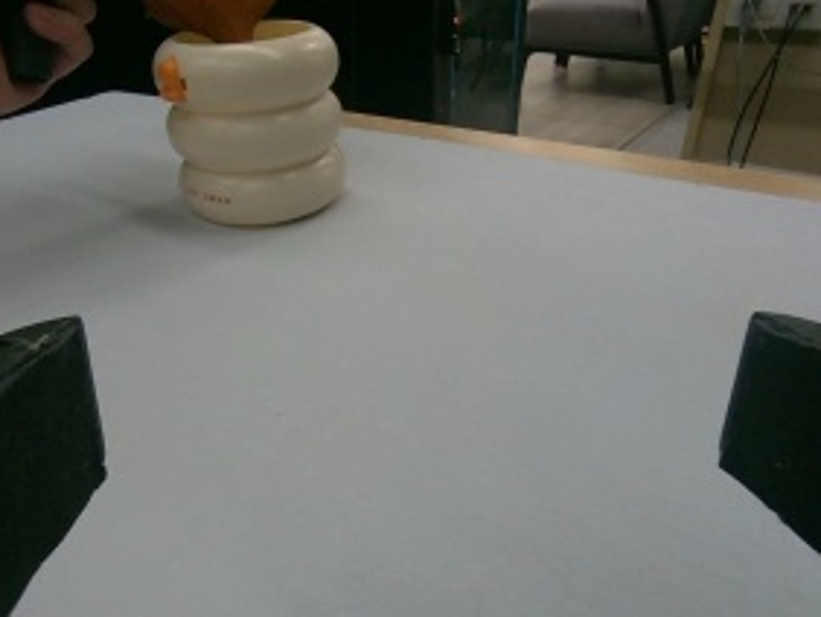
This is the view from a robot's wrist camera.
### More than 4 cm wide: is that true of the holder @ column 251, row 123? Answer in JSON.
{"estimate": true}

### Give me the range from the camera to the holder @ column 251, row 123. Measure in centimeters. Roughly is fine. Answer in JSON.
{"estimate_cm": 34}

